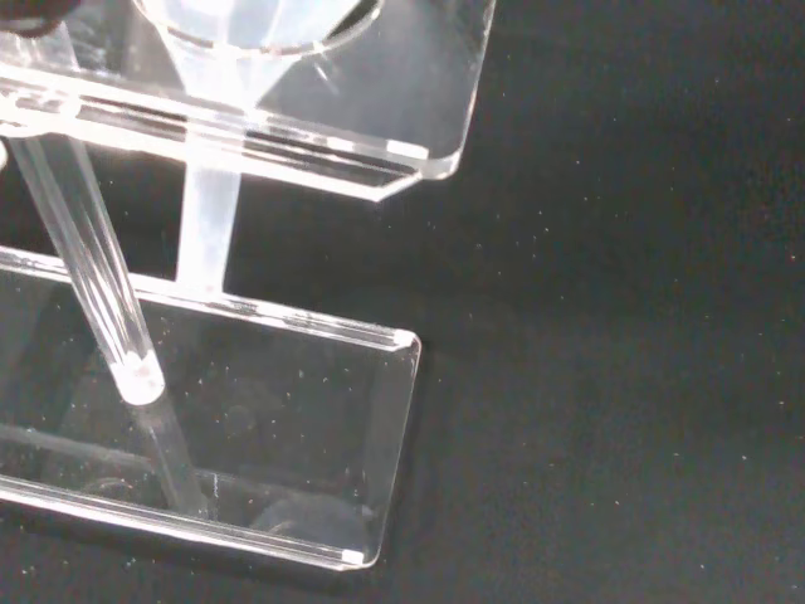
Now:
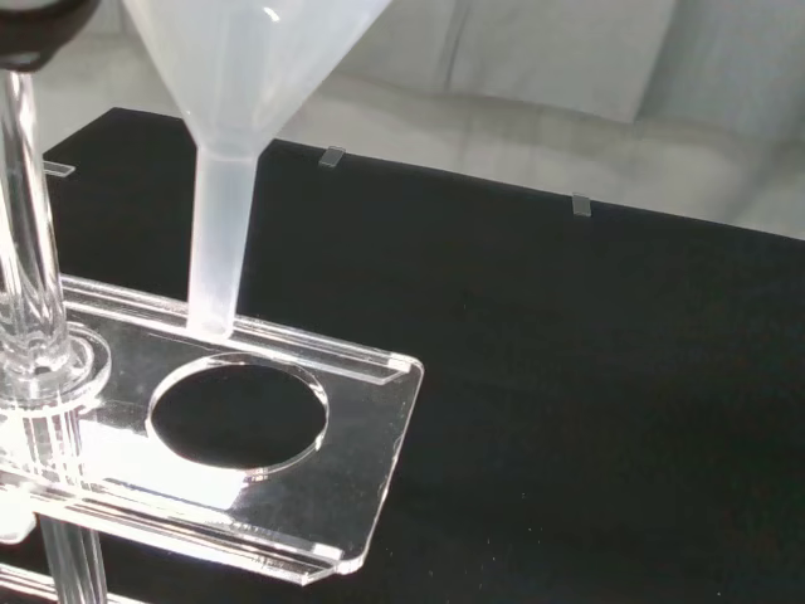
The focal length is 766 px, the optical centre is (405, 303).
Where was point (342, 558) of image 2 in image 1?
[430, 157]
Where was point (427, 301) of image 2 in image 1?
out of view
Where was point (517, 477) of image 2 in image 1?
[567, 135]
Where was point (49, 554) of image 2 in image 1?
[37, 203]
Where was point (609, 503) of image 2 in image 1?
[669, 159]
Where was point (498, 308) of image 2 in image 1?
out of view
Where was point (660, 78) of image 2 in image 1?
out of view
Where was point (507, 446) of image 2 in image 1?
[554, 101]
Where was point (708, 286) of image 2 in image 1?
out of view
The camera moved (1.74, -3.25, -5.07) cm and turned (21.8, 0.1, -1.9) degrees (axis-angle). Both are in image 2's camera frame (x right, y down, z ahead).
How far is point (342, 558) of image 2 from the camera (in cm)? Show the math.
In image 1: (430, 157)
Lens distortion: small
Without the rotation = (430, 157) rotated by (-21.8, -0.1, 1.9) degrees = (429, 453)
Shift in y = 453 − 558 = -105 px
Pixels from centre = 453 − 303 = 150 px
Depth = (focal length × move down − pixels from centre × move ahead) ÷ shift = (766 × (-3.25) − 150 × (-5.07)) ÷ (-105) = (-2489.5 − (-760.5)) ÷ (-105) = -1729 ÷ (-105) = 16.5 cm
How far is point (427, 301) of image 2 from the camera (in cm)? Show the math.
In image 1: out of view, so can't triangulate
Depth by eye ≈ 60.0 cm
